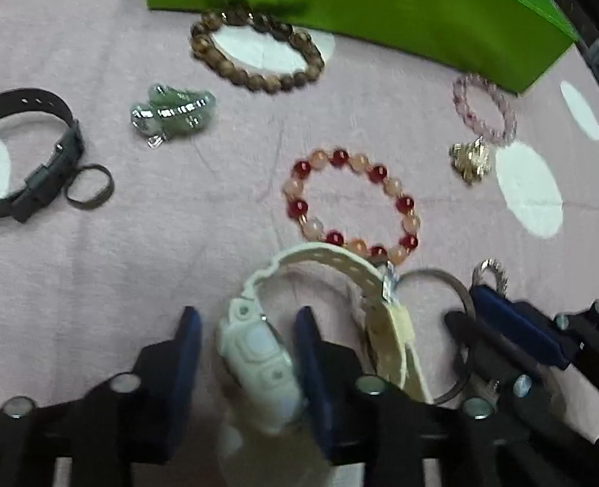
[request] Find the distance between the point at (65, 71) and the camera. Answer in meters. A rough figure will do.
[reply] Maybe 0.14 meters.
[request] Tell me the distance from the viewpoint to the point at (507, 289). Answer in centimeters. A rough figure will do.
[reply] 17 centimeters, roughly.
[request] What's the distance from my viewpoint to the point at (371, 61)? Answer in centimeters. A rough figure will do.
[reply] Maybe 19 centimeters.
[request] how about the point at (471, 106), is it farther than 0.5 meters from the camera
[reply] no
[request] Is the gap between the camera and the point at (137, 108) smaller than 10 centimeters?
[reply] no
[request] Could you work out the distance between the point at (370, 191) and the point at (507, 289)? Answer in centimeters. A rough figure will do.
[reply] Close to 9 centimeters.
